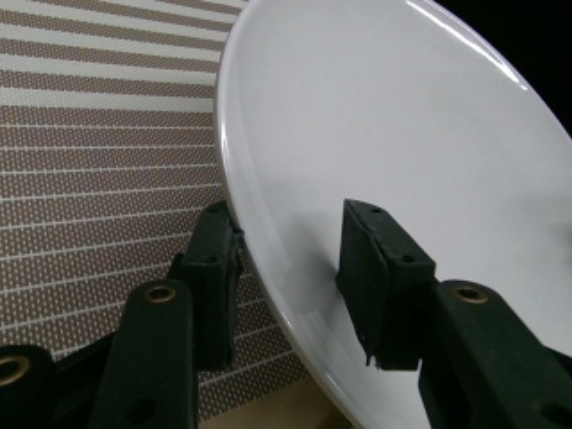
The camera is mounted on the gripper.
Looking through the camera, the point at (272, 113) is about 11.7 centimeters away.
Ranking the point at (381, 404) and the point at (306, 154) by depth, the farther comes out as the point at (306, 154).
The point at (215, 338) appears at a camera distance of 7.7 centimeters.
